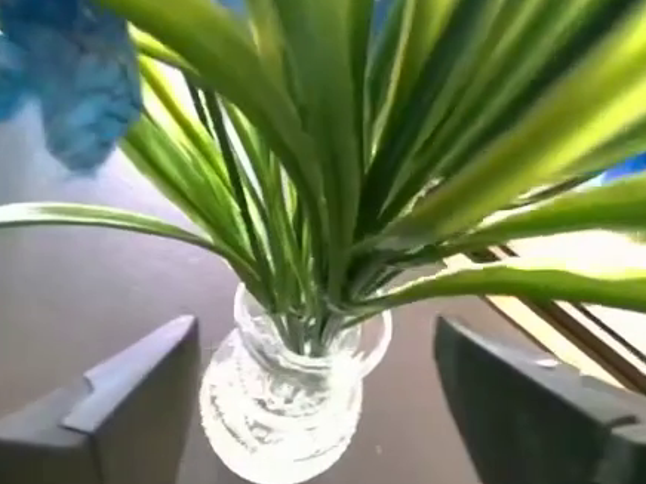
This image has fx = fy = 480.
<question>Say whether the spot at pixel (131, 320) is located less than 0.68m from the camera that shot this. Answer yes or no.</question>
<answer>yes</answer>
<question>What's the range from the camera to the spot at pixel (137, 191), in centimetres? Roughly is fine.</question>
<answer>~35cm</answer>
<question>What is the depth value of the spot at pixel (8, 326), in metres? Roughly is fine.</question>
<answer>~0.27m</answer>
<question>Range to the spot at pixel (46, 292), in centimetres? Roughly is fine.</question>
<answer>~29cm</answer>
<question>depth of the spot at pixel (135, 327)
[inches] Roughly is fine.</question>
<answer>~11in</answer>
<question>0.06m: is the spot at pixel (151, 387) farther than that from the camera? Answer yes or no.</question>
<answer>yes</answer>
